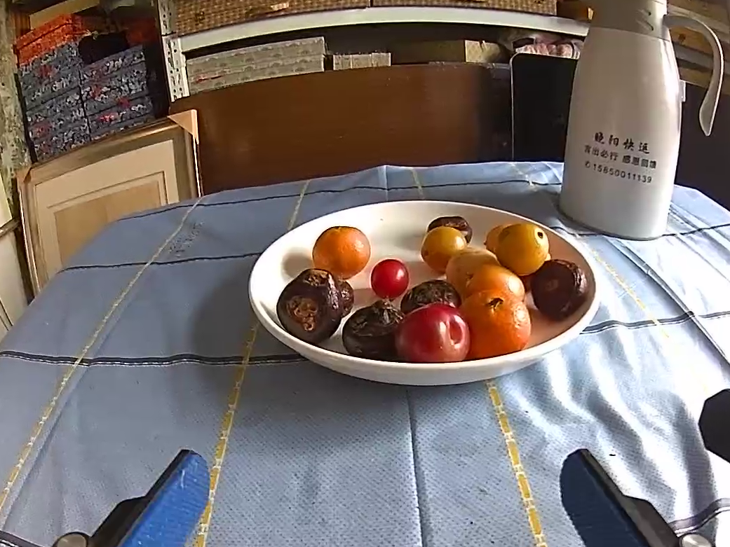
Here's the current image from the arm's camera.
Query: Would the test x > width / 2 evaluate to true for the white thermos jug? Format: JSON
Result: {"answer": "yes"}
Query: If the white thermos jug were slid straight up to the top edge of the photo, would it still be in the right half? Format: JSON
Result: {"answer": "yes"}
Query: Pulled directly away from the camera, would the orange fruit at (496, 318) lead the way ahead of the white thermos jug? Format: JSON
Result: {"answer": "no"}
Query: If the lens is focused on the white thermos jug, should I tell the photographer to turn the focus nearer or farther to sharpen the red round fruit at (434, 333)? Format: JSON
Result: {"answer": "nearer"}
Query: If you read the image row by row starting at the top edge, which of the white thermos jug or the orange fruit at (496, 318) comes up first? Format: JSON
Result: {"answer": "the white thermos jug"}
